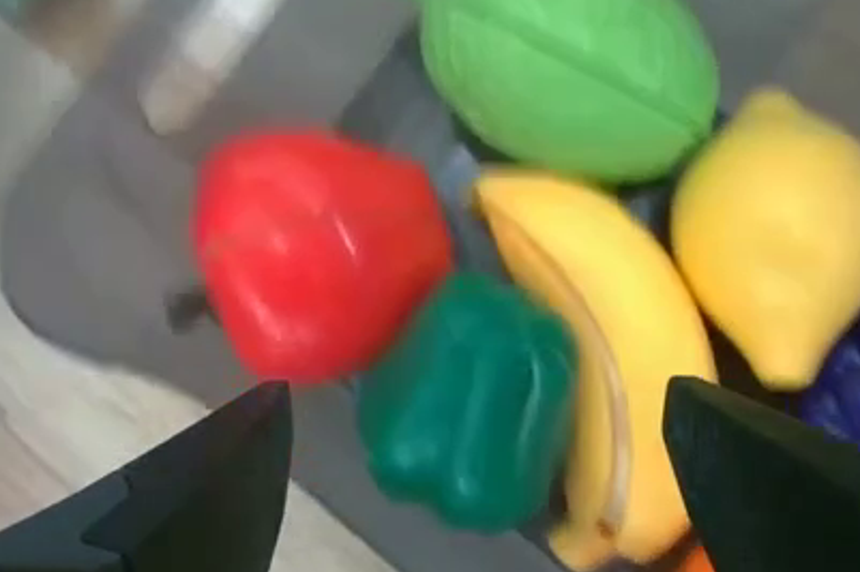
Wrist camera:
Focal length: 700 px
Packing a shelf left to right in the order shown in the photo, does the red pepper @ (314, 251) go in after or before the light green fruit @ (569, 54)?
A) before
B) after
A

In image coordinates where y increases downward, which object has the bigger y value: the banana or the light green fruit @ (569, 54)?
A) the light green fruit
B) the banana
B

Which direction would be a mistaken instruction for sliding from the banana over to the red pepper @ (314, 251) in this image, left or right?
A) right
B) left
A

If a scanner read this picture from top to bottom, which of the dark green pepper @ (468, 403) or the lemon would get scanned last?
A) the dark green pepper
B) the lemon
A

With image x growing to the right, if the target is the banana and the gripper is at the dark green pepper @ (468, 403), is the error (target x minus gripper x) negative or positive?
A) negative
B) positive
B

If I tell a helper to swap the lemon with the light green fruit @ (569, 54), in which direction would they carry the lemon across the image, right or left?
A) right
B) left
B

